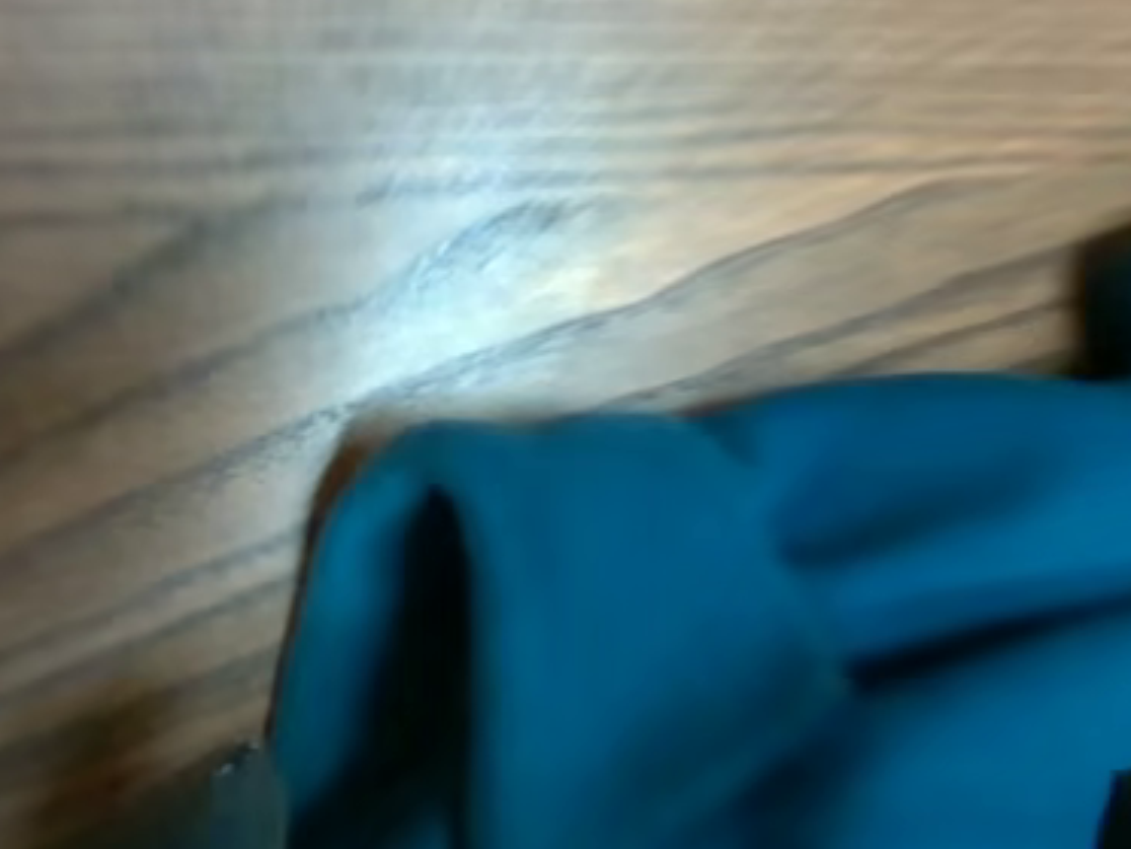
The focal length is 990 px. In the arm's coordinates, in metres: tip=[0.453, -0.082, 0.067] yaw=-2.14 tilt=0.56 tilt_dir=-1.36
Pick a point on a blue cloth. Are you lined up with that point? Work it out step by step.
Blue cloth: pixel (740, 664)
Spot straight below the gripper: (592, 702)
Offset right in the picture ≈ 0.022 m
Offset up in the picture ≈ 0.001 m
Picture right, in the arm's axes = (cos(yaw), sin(yaw)) = (cos(-2.14), sin(-2.14)) = (-0.539, -0.842)
Picture up, in the arm's axes = (-sin(yaw), cos(yaw)) = (0.842, -0.539)
Move = offset right * picture right + offset up * picture up = 0.022 * (-0.539, -0.842) + 0.001 * (0.842, -0.539) = (-0.011, -0.019) m
Target = tip + move = (0.453, -0.082) + (-0.011, -0.019) = (0.442, -0.101) m
Distance to move = sqrt((-0.011)^2 + (-0.019)^2) = 0.022 m
Lined up (within 0.02 m)? 0.022 >= 0.02, so no
